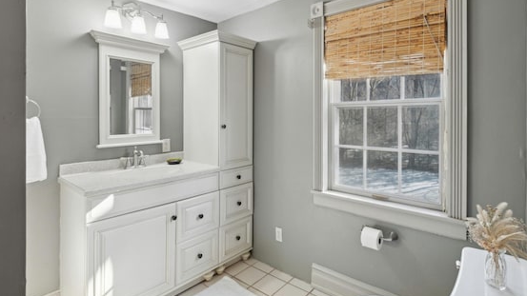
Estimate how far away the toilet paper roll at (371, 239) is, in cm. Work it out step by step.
Opposite edges: (360, 235), (381, 240)
Physical size ≈ 14.8 cm
Size in the image = sqrt((381 - 360)^2 + (240 - 235)^2) = 22 px
Focal length ≈ 280 px
Depth = focal length * physical size / size in the image = 280 * 14.8 / 22 = 188.4 cm
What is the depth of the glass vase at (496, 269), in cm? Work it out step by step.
Opposite edges: (500, 252), (500, 290)
Physical size ≈ 13.8 cm
Size in the image = 290 - 252 = 38 px
Depth = focal length * physical size / size in the image = 280 * 13.8 / 38 = 101.7 cm
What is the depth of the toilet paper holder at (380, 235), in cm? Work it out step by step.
Opposite edges: (361, 230), (398, 238)
Physical size ≈ 24.4 cm
Size in the image = sqrt((398 - 361)^2 + (238 - 230)^2) = 38 px
Depth = focal length * physical size / size in the image = 280 * 24.4 / 38 = 179.8 cm
